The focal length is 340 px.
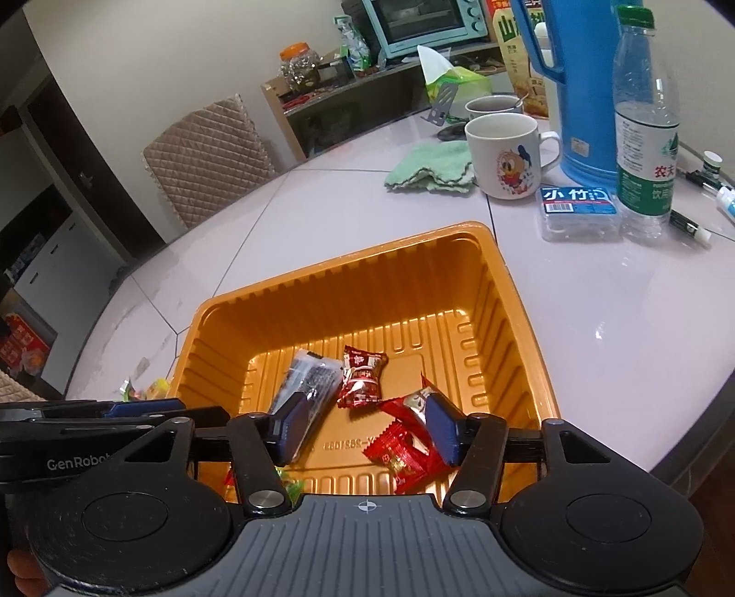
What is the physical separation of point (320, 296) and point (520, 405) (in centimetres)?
18.4

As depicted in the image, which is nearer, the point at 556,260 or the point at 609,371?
the point at 609,371

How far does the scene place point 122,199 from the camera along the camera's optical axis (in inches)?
93.97

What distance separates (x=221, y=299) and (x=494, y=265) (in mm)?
241

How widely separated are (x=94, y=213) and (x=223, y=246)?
3049 millimetres

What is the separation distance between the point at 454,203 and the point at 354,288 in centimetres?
19.7

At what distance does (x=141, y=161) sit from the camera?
3.734 ft

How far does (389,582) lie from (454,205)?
0.406m

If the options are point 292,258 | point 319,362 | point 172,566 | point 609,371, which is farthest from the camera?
point 292,258

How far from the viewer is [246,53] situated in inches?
39.54

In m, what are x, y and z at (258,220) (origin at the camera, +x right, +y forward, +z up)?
(-0.186, 0.548, 0.165)

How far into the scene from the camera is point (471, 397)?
0.234 m

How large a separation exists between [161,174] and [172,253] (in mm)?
680

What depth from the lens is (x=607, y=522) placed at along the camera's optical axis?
0.137 feet

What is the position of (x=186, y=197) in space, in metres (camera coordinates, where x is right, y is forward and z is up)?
(-0.687, 1.119, 0.456)

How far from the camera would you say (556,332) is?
0.244 meters

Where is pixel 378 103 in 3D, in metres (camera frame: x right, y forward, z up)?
(0.047, 1.306, 0.946)

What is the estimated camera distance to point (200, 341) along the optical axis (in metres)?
0.290

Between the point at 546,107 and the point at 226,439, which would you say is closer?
the point at 226,439

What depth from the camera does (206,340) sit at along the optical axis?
0.297 m

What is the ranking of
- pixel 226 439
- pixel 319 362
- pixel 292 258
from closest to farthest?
1. pixel 226 439
2. pixel 319 362
3. pixel 292 258

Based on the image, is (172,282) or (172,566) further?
(172,282)

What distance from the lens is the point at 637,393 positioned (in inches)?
7.36
